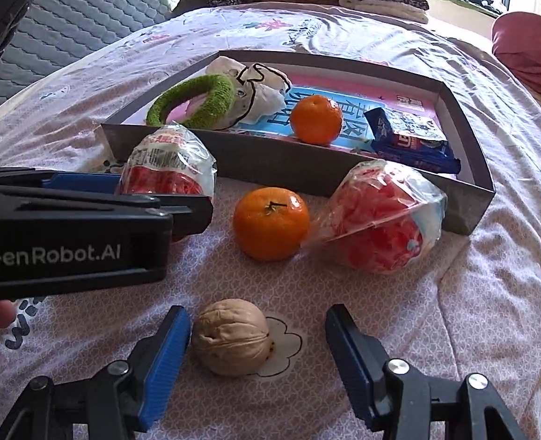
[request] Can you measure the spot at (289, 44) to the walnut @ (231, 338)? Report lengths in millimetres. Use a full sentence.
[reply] The distance separating the spot at (289, 44) and the walnut @ (231, 338) is roughly 491 millimetres.
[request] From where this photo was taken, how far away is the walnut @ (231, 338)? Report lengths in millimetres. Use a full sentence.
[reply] From the lens, the walnut @ (231, 338) is about 99 millimetres away.
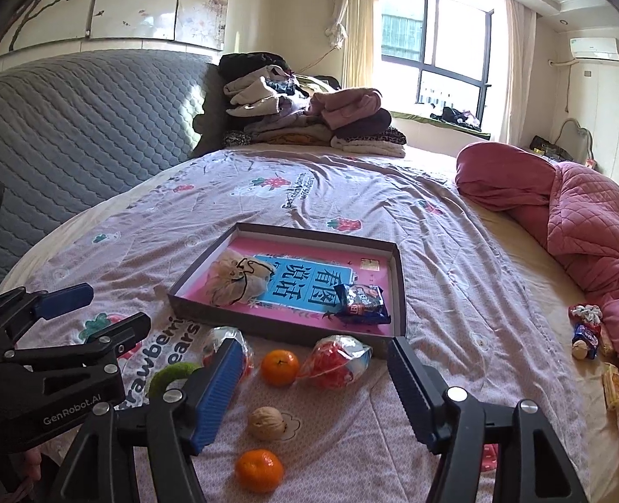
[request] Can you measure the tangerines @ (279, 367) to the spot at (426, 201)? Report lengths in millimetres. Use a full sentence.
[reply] The distance separating the tangerines @ (279, 367) and the spot at (426, 201) is roughly 611 millimetres.
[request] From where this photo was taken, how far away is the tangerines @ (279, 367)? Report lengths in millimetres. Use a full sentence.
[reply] From the lens, the tangerines @ (279, 367) is about 235 millimetres away.
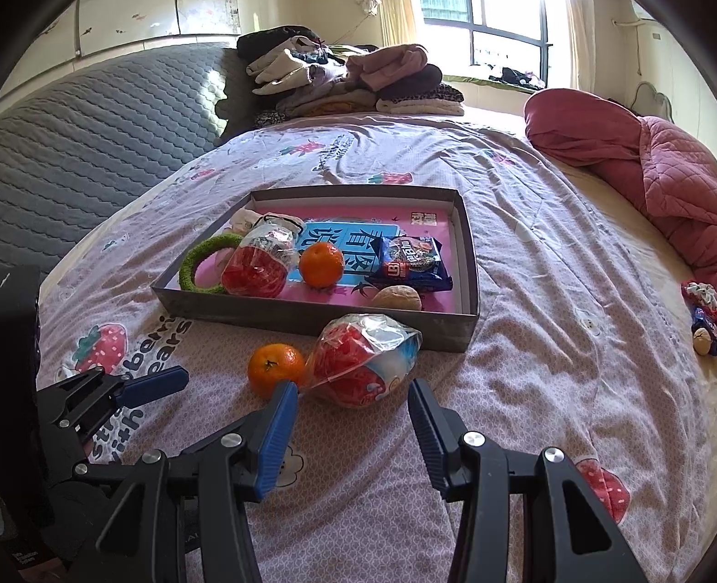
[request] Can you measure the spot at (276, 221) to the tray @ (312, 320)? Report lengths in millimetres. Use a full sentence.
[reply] The distance separating the spot at (276, 221) and the tray @ (312, 320) is roughly 127 millimetres.
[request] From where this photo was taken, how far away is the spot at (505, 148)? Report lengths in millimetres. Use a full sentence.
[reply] From the lens, the spot at (505, 148) is about 555 millimetres away.
